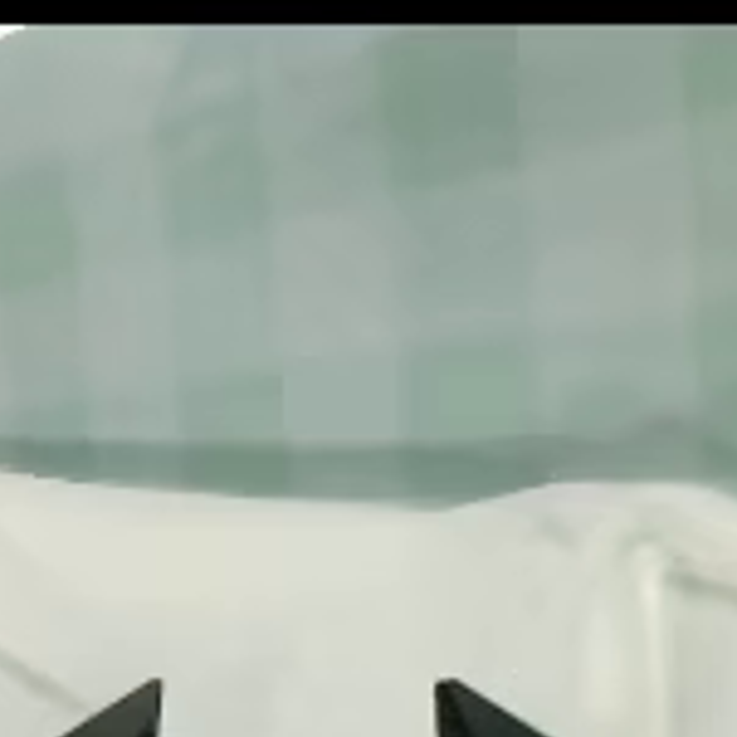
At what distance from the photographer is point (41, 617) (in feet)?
1.241

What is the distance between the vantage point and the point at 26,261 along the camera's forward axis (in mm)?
385

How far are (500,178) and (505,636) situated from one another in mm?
117

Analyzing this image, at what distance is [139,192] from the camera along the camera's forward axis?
1.178 feet

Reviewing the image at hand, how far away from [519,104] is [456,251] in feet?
0.126

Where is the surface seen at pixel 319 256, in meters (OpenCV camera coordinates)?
(-0.014, -0.032, 0.322)

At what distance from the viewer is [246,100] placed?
337 millimetres

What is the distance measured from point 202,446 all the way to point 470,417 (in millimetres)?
91

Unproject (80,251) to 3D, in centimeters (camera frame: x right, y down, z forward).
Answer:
(-9.6, -3.9, 37.2)

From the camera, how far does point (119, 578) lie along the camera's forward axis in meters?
0.358

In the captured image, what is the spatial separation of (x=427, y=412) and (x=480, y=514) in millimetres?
31

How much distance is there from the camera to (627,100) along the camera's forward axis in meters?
0.277

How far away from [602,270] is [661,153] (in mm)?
29

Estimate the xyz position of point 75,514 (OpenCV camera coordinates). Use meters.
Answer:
(-0.098, 0.049, 0.368)

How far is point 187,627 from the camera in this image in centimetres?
34.3

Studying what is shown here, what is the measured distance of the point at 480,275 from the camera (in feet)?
0.968

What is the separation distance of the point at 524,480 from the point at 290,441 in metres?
0.073

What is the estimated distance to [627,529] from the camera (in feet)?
0.894
